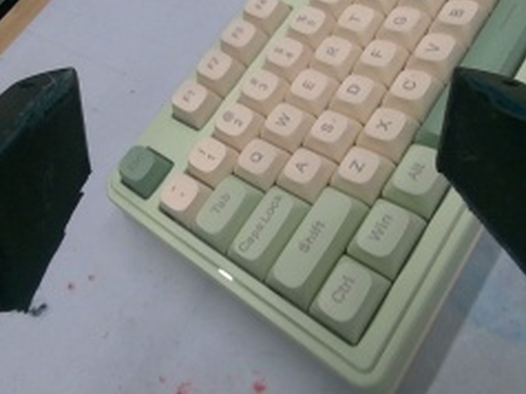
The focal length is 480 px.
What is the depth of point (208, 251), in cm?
18.2
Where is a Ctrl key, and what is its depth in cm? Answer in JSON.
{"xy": [343, 306], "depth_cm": 14.8}
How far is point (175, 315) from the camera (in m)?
0.20
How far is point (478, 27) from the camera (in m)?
0.19
